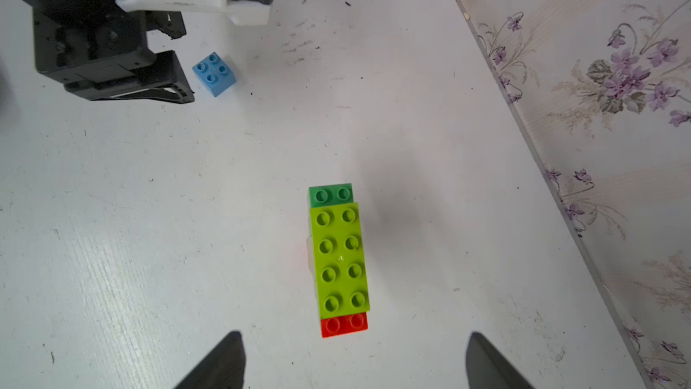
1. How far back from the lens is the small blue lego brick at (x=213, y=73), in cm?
In camera coordinates, the small blue lego brick at (x=213, y=73) has a depth of 33.0 cm.
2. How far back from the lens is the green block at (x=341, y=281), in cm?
In camera coordinates, the green block at (x=341, y=281) has a depth of 18.2 cm.
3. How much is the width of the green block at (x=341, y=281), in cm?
The green block at (x=341, y=281) has a width of 3.2 cm.
